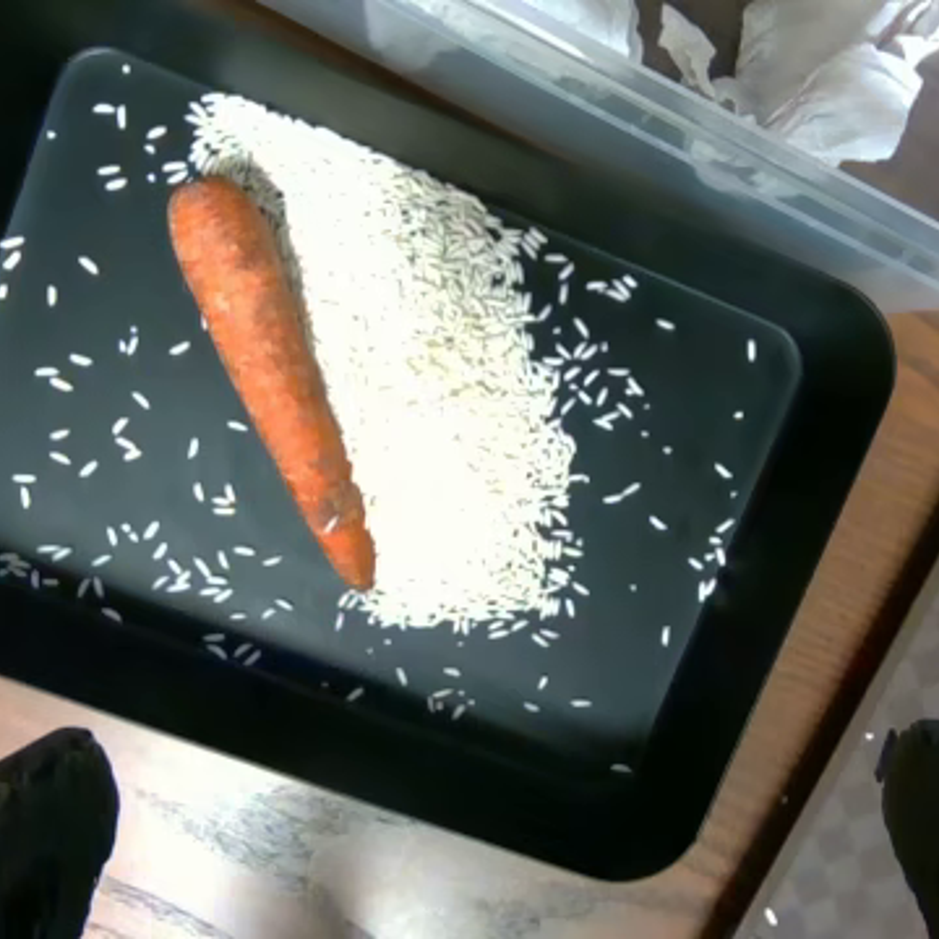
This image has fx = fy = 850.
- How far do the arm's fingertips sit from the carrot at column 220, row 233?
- From the end effector fingertips to the carrot it is 18.7 centimeters.
